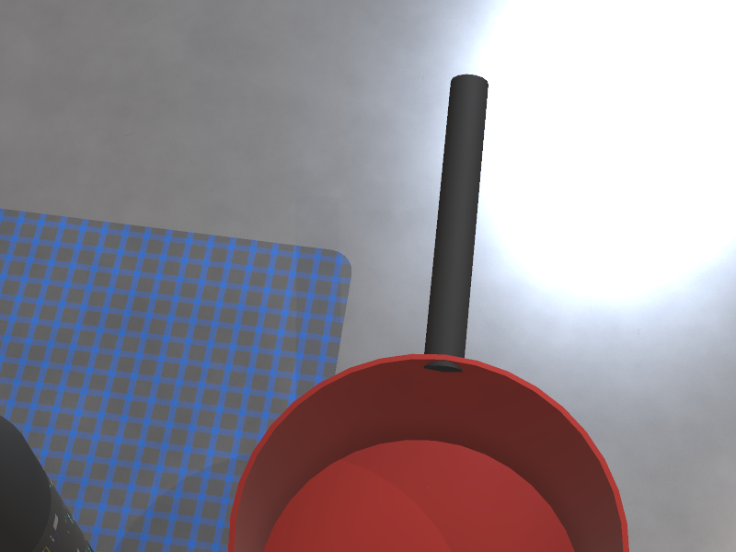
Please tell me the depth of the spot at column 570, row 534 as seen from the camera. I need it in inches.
About 30.4 inches from the camera.

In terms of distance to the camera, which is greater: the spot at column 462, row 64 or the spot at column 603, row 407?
My answer is the spot at column 462, row 64.

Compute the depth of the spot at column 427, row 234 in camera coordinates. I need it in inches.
About 34.6 inches from the camera.

